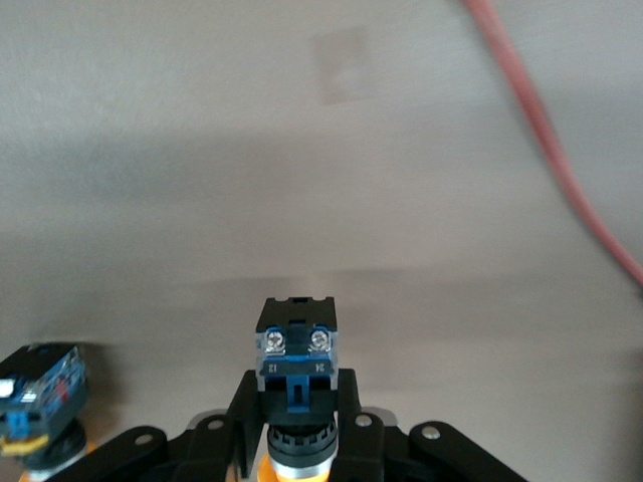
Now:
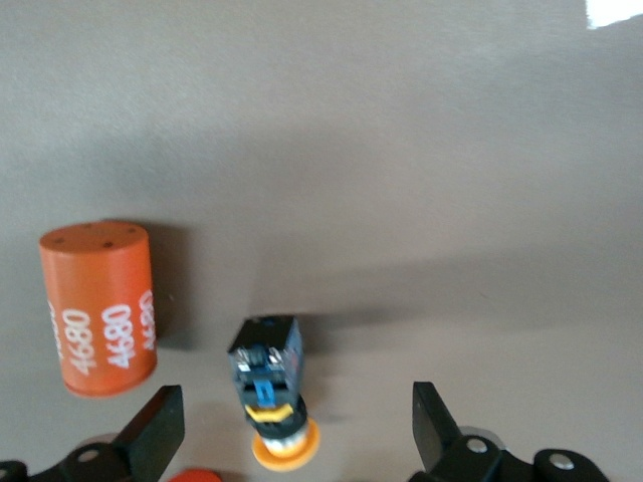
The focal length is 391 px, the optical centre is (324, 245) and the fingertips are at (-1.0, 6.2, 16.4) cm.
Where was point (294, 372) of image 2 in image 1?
[58, 402]
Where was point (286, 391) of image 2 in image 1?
[40, 422]
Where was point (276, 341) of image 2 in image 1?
[35, 372]
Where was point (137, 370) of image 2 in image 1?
out of view
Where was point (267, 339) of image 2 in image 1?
[25, 369]
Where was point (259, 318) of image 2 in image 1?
[38, 346]
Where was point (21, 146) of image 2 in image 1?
out of view
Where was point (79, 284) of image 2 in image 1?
out of view
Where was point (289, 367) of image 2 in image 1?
[48, 397]
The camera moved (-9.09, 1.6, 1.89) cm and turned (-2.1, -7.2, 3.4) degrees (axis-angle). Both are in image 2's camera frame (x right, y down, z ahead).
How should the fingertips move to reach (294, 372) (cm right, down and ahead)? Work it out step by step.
Match in image 1: (58, 402)
Lens distortion: small
Corrected for the turn = (58, 402) rotated by (2.1, 7.2, -3.4) degrees = (136, 388)
Shift in x = 136 − 294 = -158 px
Pixels from centre = 136 − 324 = -188 px
Depth = (focal length × move right − pixels from centre × move ahead) / shift = (391 × (-9.09) − (-188) × 1.89) / (-158) = (-3554.19 − (-355.32)) / (-158) = -3198.87 / (-158) = 20.2 cm
Right of the camera = (x − centre x) × depth / focal length = (294 − 324) × 20.2 / 391 = -1.5 cm
Down from the camera = (y − centre y) × depth / focal length = (372 − 245) × 20.2 / 391 = 6.6 cm
From the fingertips = (right, down, depth) − fingertips = (-1.5, 6.6, 20.2) − (-1.0, 6.2, 16.4) = (-0.5, 0.4, 3.8) cm
Between the fingers? no
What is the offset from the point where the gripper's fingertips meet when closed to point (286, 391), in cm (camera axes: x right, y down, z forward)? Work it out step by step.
Match in image 1: (40, 422)
Lens distortion: small
Corrected for the turn = (40, 422) rotated by (2.1, 7.2, -3.4) degrees = (122, 406)
Shift in x = 122 − 286 = -164 px
Pixels from centre = 122 − 324 = -202 px
Depth = (focal length × move right − pixels from centre × move ahead) / shift = (391 × (-9.09) − (-202) × 1.89) / (-164) = (-3554.19 − (-381.78)) / (-164) = -3172.41 / (-164) = 19.3 cm
Right of the camera = (x − centre x) × depth / focal length = (286 − 324) × 19.3 / 391 = -1.9 cm
Down from the camera = (y − centre y) × depth / focal length = (391 − 245) × 19.3 / 391 = 7.2 cm
From the fingertips = (right, down, depth) − fingertips = (-1.9, 7.2, 19.3) − (-1.0, 6.2, 16.4) = (-0.9, 1.0, 2.9) cm
Between the fingers? no
